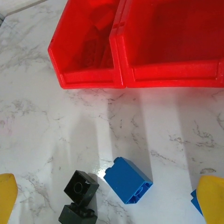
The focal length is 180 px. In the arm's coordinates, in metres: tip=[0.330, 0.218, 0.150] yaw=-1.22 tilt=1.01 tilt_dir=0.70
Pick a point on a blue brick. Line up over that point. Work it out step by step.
Blue brick: pixel (128, 186)
Going straight down, the gripper lands at: (167, 198)
Error right in the image: about -0.031 m
Error up in the image: about 0.010 m
Image right, in the arm's axes = (cos(yaw), sin(yaw)) = (cos(-1.22), sin(-1.22)) = (0.344, -0.939)
Image up, in the arm's axes = (-sin(yaw), cos(yaw)) = (0.939, 0.344)
Move = error right * image right + error up * image up = -0.031 * (0.344, -0.939) + 0.010 * (0.939, 0.344) = (-0.001, 0.033) m
Target = tip + move = (0.330, 0.218) + (-0.001, 0.033) = (0.329, 0.251) m
Distance to move = sqrt((-0.001)^2 + 0.033^2) = 0.033 m
Lined up to begin with (within 0.02 m)? 0.033 >= 0.02, so no
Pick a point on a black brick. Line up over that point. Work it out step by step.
Black brick: pixel (80, 186)
Going straight down, the gripper lands at: (167, 198)
Error right in the image: about -0.100 m
Error up in the image: about 0.015 m
Image right, in the arm's axes = (cos(yaw), sin(yaw)) = (cos(-1.22), sin(-1.22)) = (0.344, -0.939)
Image up, in the arm's axes = (-sin(yaw), cos(yaw)) = (0.939, 0.344)
Move = error right * image right + error up * image up = -0.100 * (0.344, -0.939) + 0.015 * (0.939, 0.344) = (-0.020, 0.099) m
Target = tip + move = (0.330, 0.218) + (-0.020, 0.099) = (0.310, 0.317) m
Distance to move = sqrt((-0.020)^2 + 0.099^2) = 0.101 m
Lined up to begin with (within 0.02 m)? 0.101 >= 0.02, so no
